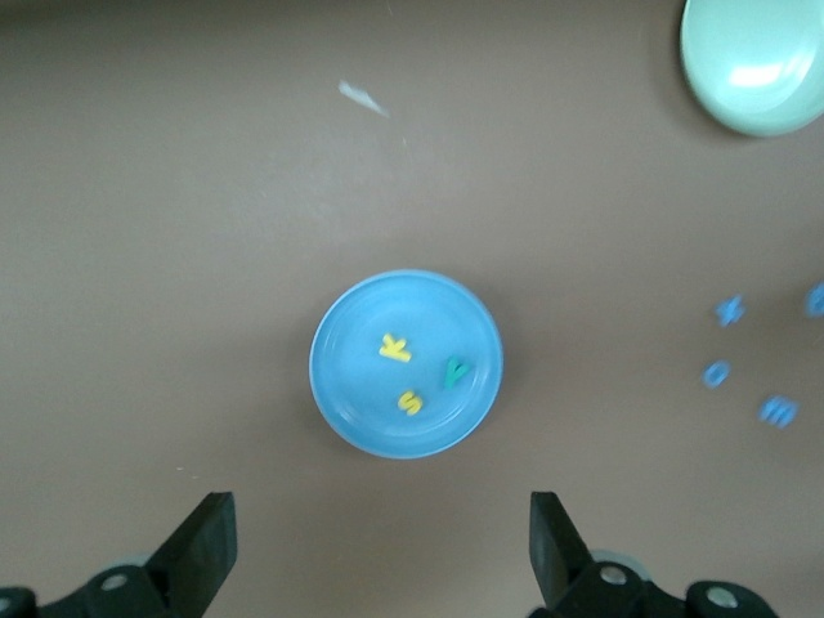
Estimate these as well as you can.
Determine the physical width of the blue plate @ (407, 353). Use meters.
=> 0.198
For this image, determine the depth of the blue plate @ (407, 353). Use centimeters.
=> 53.0
